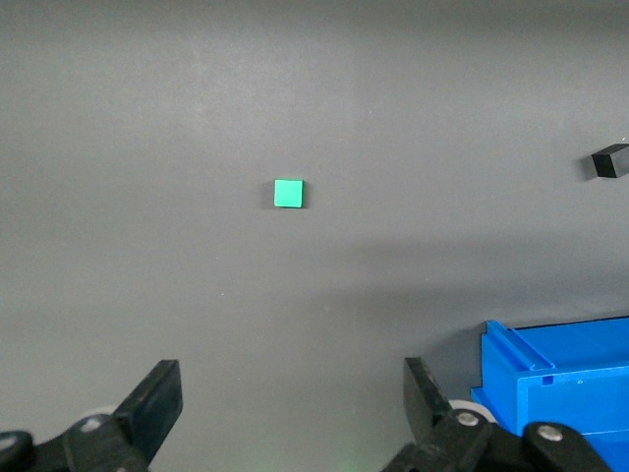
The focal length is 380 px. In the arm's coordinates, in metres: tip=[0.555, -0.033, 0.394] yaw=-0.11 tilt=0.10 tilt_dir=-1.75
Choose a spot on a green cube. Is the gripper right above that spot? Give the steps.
Green cube: pixel (289, 191)
Going straight down, the gripper lands at: (312, 231)
Error right in the picture ≈ -0.031 m
Error up in the picture ≈ 0.060 m
Picture right, in the arm's axes = (cos(yaw), sin(yaw)) = (cos(-0.11), sin(-0.11)) = (0.994, -0.110)
Picture up, in the arm's axes = (-sin(yaw), cos(yaw)) = (0.110, 0.994)
Move = error right × picture right + error up × picture up = -0.031 × (0.994, -0.110) + 0.060 × (0.110, 0.994) = (-0.024, 0.063) m
New position = tip + move = (0.555, -0.033) + (-0.024, 0.063) = (0.531, 0.030) m
Distance to move = √((-0.024)² + 0.063²) = 0.067 m
Lined up (within 0.02 m)? 0.067 ≥ 0.02, so no
